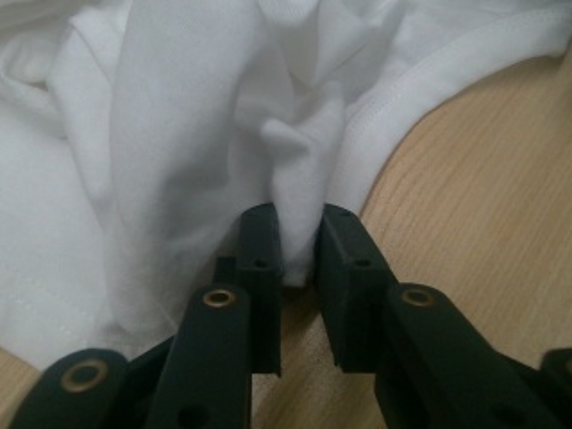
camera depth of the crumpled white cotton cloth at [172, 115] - 7.8 centimeters
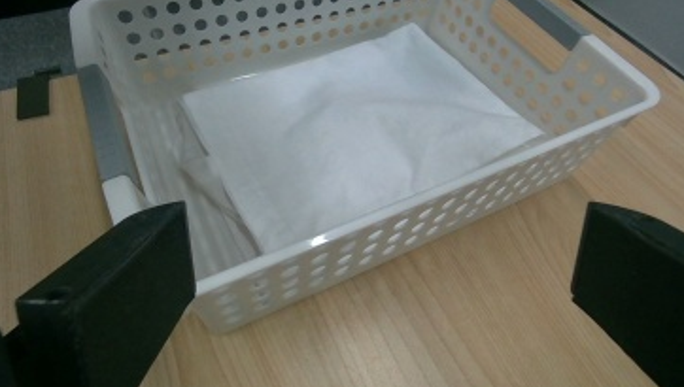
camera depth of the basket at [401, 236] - 22.1 centimeters
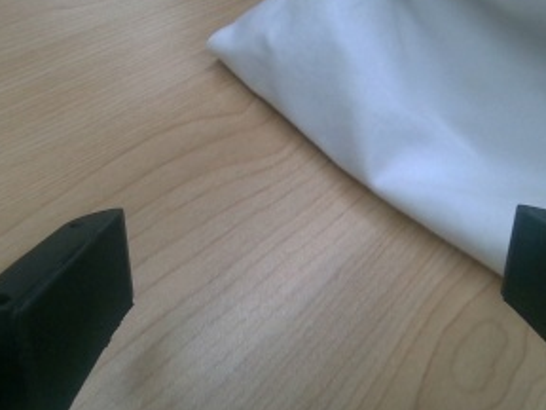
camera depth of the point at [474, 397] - 11.6 centimeters
